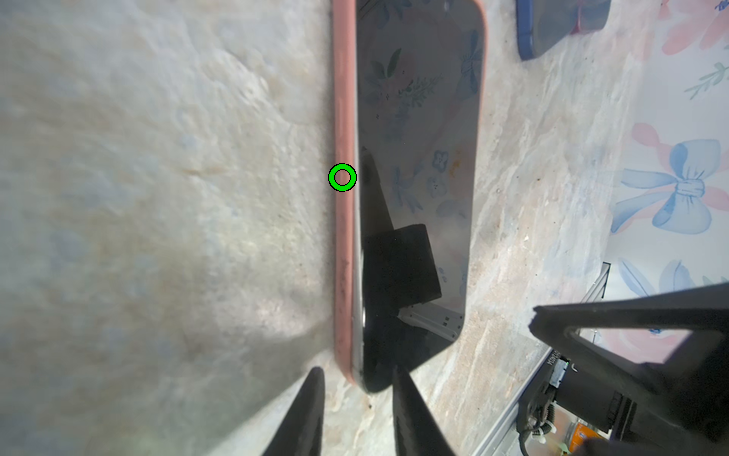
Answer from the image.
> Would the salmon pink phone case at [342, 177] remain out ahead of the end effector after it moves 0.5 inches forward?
Yes
